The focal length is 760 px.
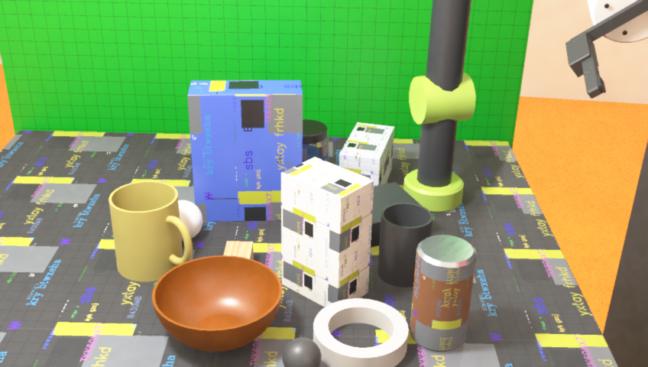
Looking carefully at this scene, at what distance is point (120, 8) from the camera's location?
1.320m

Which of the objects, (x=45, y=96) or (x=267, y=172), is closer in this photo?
(x=267, y=172)

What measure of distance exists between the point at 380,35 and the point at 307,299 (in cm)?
56.0

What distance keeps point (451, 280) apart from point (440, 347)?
91 millimetres

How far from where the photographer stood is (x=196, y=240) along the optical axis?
1088 millimetres

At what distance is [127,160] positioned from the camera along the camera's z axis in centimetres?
131.8

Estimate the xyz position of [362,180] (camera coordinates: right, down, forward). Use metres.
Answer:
(0.046, -0.004, 0.906)

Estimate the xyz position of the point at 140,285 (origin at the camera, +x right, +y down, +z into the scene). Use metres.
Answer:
(-0.237, 0.132, 0.987)

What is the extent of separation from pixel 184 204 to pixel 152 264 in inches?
4.47

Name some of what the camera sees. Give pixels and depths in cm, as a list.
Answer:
- mug (402, 241): 96.4 cm
- box (325, 231): 90.2 cm

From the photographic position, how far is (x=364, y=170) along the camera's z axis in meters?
1.172

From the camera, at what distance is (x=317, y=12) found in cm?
131.8

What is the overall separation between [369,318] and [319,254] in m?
0.097

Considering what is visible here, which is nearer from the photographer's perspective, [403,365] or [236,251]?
[403,365]

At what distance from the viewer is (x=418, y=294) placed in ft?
2.827

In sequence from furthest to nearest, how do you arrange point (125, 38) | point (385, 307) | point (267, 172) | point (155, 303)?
1. point (125, 38)
2. point (267, 172)
3. point (385, 307)
4. point (155, 303)

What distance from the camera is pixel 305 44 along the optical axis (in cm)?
134.4

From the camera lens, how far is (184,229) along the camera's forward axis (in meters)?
0.958
